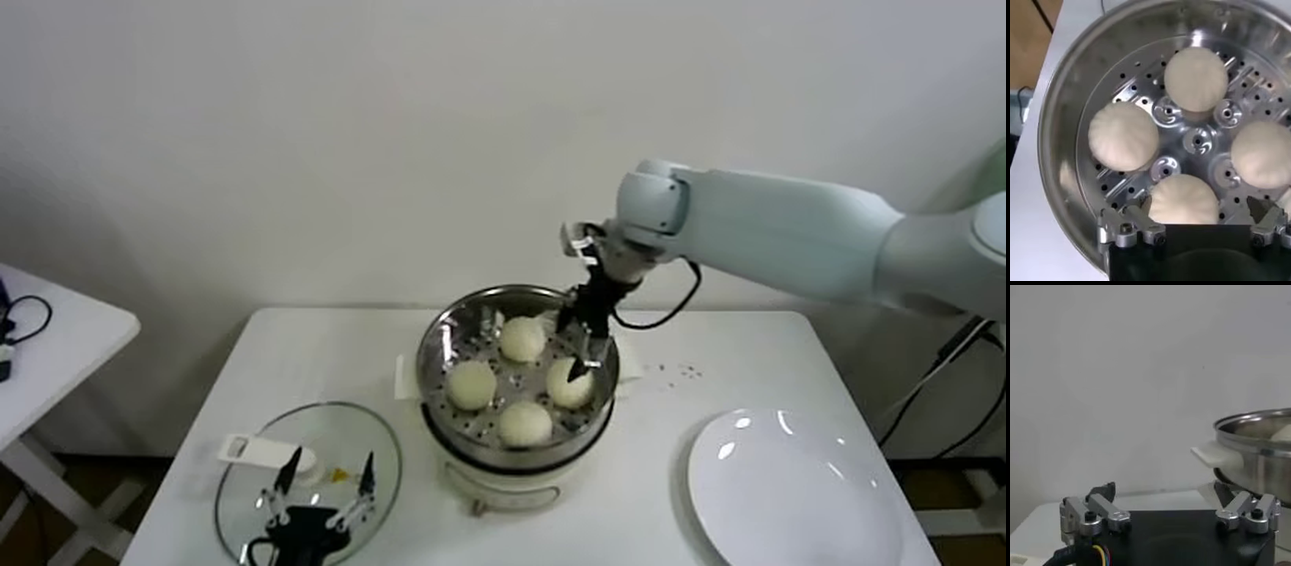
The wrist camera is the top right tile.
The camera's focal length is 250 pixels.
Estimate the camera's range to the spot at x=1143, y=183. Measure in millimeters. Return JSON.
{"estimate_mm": 290}

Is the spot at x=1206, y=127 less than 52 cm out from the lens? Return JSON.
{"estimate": true}

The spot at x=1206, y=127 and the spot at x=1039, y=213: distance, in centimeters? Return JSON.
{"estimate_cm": 31.6}

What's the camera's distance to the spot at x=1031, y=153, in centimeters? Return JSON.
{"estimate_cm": 47.1}

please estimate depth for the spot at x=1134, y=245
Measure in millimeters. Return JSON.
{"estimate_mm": 147}

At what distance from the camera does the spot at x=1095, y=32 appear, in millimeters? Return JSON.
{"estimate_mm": 262}

